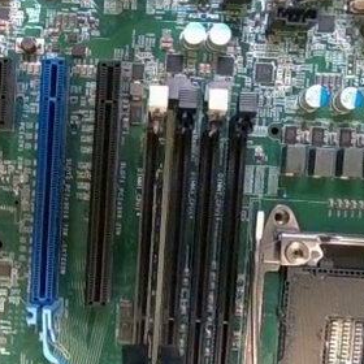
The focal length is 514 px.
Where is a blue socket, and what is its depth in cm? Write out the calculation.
Location: (46, 178)
Edges: (43, 307), (54, 59)
Size in the image = sqrt((54 - 43)^2 + (307 - 59)^2) = 248 px
True size ≈ 9.0 cm
Depth = focal length * true size / size in the image = 514 * 9.0 / 248 = 18.7 cm
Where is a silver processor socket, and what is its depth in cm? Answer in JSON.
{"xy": [353, 334], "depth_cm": 19.3}
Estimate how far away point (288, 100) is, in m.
0.191
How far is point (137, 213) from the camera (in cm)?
19.5
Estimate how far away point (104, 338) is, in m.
0.198
